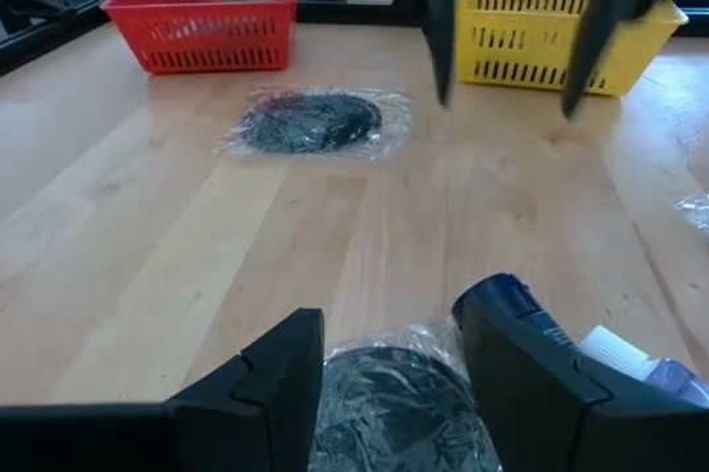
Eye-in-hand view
Is 10 cm more than the distance from the fingertips to the round dark grey packet near [386, 392]? (Y/N) Y
